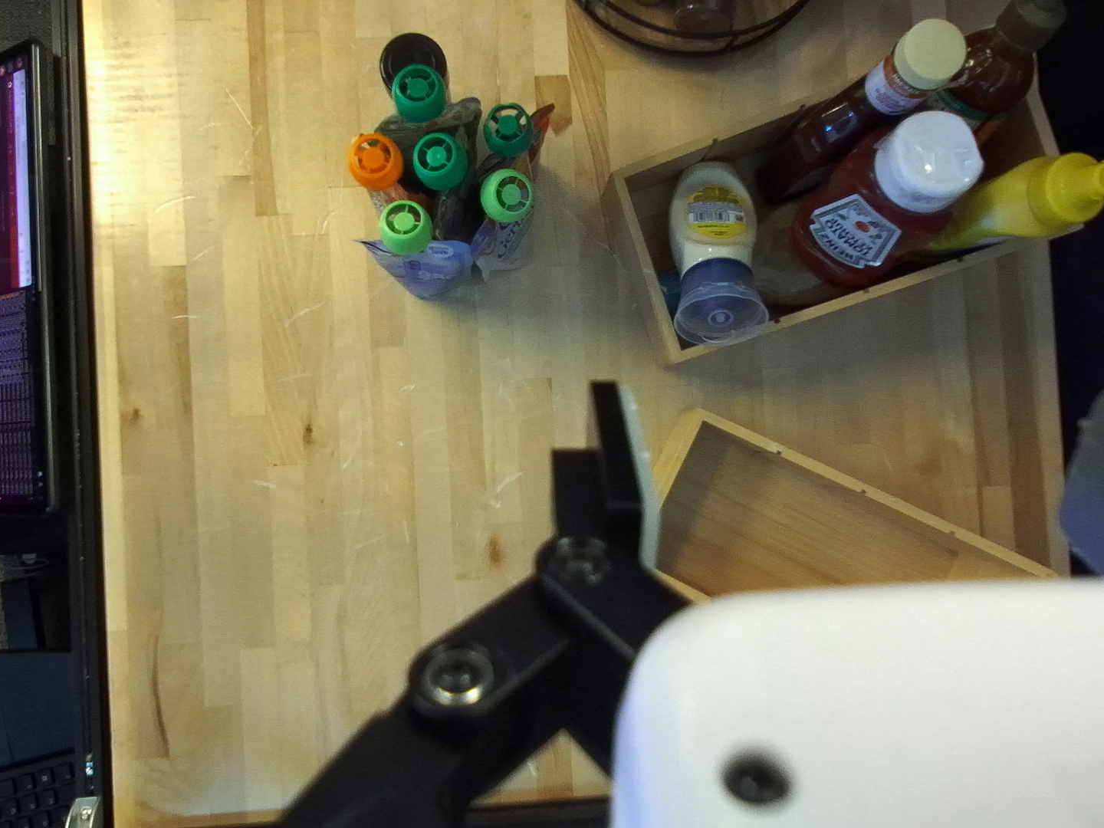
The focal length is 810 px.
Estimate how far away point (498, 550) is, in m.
0.634
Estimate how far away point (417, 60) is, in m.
0.534
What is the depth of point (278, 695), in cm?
62.5
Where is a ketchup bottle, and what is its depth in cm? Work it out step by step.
Location: (875, 214)
Endpoints: (847, 157), (929, 239)
Size in the image = √((929 - 847)² + (239 - 157)²) = 116 px
Actual size ≈ 7.1 cm
Depth = focal length · actual size / size in the image = 810 · 7.1 / 116 = 49.6 cm
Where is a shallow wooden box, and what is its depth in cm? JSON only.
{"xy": [778, 524], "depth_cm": 63.4}
